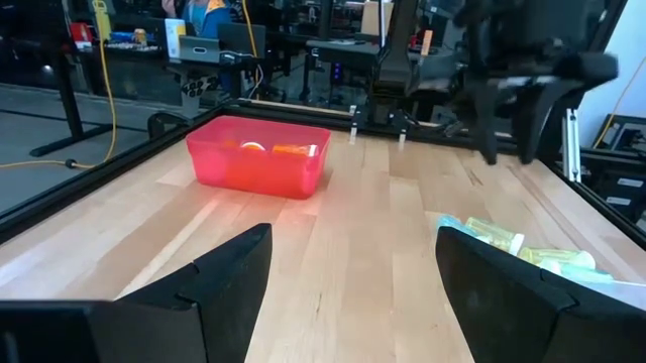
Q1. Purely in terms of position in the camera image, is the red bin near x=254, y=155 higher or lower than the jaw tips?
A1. higher

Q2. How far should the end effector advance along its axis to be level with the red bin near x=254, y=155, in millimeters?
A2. 306 mm

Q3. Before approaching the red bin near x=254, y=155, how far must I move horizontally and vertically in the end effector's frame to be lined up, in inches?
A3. 4.0 in left and 2.0 in down

